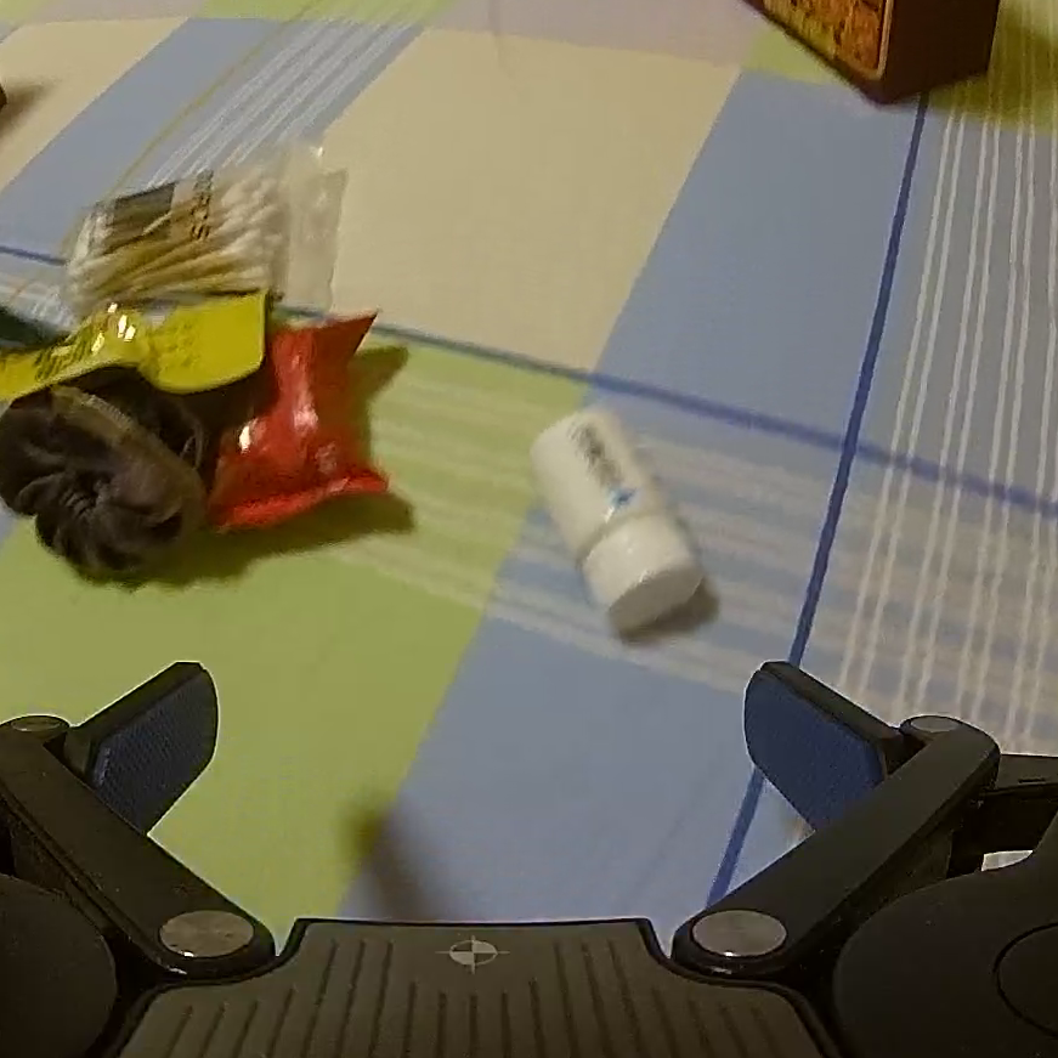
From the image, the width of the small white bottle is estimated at twenty-five millimetres.
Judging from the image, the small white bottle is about fifty-three millimetres long.
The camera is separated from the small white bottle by two hundred three millimetres.
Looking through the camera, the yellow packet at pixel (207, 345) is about two hundred forty-one millimetres away.
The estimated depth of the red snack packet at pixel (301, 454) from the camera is two hundred thirty-three millimetres.
